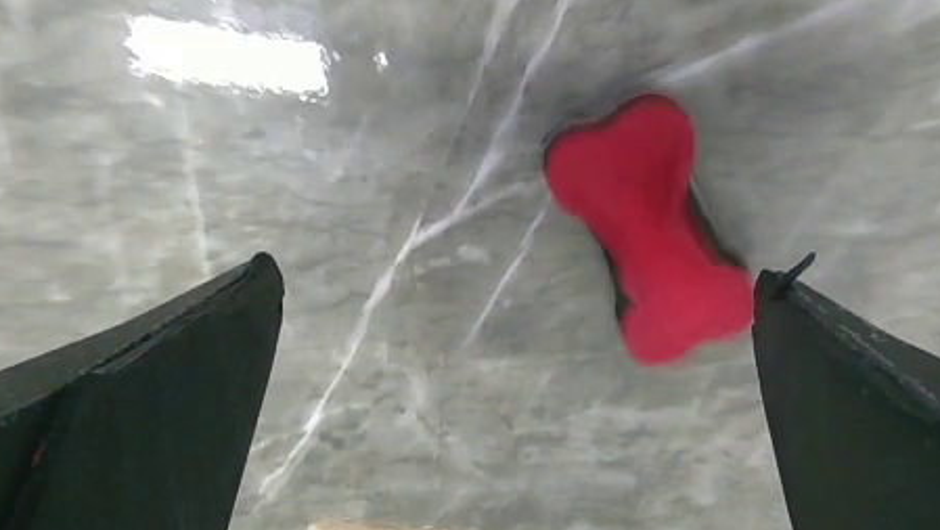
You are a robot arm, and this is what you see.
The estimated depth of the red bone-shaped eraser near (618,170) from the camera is 7.8 inches.
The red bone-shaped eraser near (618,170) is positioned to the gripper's right.
